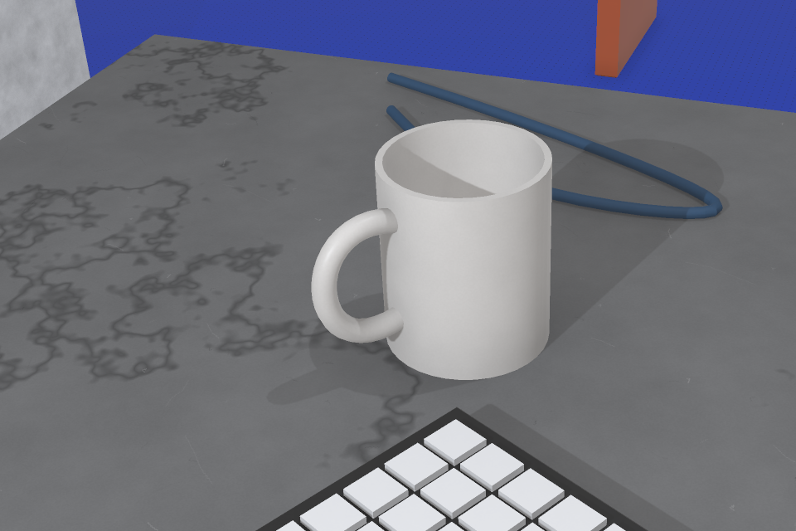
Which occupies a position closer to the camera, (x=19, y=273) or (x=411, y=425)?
(x=411, y=425)

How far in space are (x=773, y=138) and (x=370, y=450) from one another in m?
0.33

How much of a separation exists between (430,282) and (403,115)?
0.24m

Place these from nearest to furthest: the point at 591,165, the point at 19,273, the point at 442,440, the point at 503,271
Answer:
the point at 442,440 → the point at 503,271 → the point at 19,273 → the point at 591,165

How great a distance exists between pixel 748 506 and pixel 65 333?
0.30m

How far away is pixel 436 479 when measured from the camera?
43.9 cm

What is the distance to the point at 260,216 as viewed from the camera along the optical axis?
63.7cm

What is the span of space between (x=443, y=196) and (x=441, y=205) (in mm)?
72

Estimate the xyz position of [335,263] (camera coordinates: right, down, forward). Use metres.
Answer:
(-0.024, -0.001, 0.480)

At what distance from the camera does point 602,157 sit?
0.67m

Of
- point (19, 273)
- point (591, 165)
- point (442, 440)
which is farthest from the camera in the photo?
point (591, 165)

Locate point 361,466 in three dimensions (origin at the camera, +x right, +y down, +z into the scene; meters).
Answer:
(-0.013, 0.072, 0.451)

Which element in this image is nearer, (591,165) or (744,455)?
(744,455)

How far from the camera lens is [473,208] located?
471mm

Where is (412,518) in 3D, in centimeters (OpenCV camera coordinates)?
(0.5, 8.5, 42.3)

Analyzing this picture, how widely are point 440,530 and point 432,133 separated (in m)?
0.18

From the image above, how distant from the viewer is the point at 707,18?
3098 mm

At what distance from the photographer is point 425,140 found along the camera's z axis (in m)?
0.53

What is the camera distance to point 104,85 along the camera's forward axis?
785 mm

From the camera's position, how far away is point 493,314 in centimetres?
49.8

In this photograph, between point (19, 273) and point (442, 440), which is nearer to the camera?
point (442, 440)

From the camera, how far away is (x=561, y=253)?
1.943 feet

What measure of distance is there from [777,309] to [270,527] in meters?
0.25
